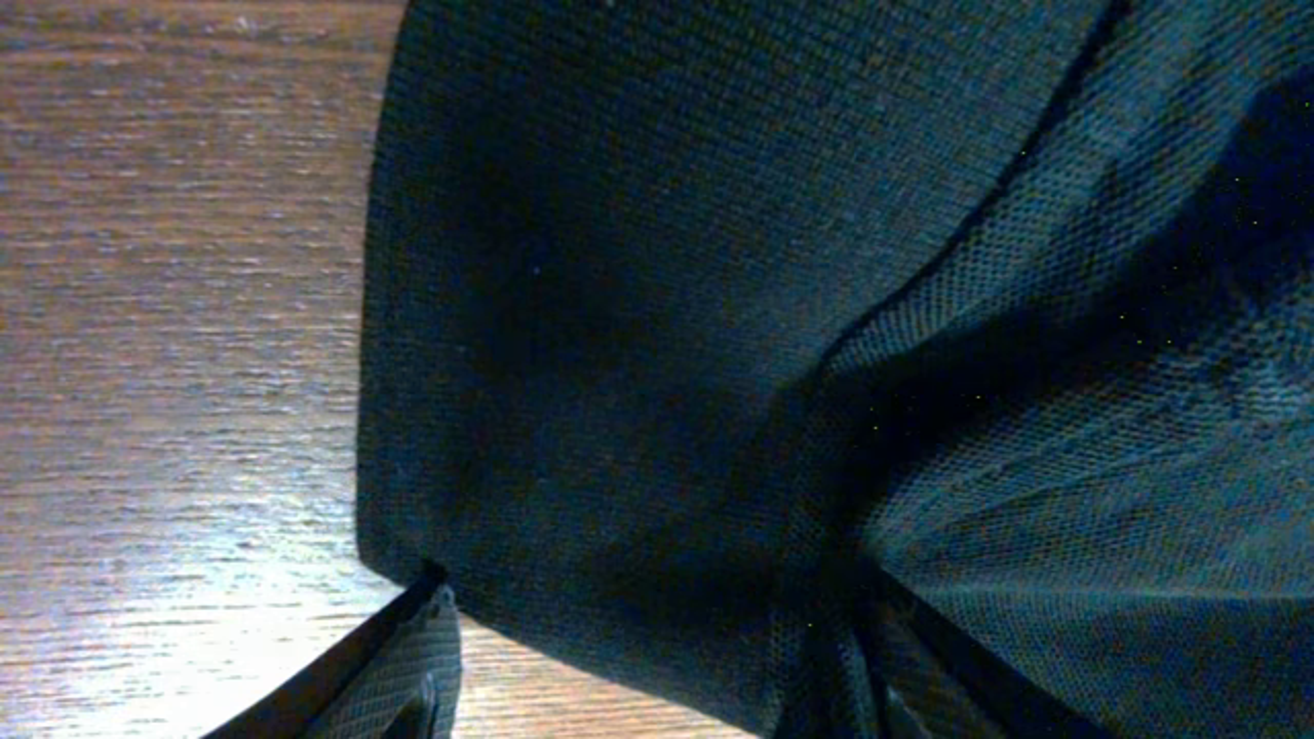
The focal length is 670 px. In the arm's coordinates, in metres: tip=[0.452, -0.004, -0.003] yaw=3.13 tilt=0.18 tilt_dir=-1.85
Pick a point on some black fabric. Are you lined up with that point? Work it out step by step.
Black fabric: at (842, 288)
Going straight down, the gripper lands at: (652, 589)
Offset right in the image ~ 0.024 m
Offset up in the image ~ 0.045 m
Image right, in the arm's axes = (cos(yaw), sin(yaw)) = (cos(3.13), sin(3.13)) = (-1.000, 0.012)
Image up, in the arm's axes = (-sin(yaw), cos(yaw)) = (-0.012, -1.000)
Move = offset right * image right + offset up * image up = 0.024 * (-1.000, 0.012) + 0.045 * (-0.012, -1.000) = (-0.025, -0.045) m
Goal = tip + move = (0.452, -0.004) + (-0.025, -0.045) = (0.427, -0.049) m
Length of the move = sqrt((-0.025)**2 + (-0.045)**2) = 0.051 m
Lined up (within 0.02 m)? 0.051 >= 0.02, so no
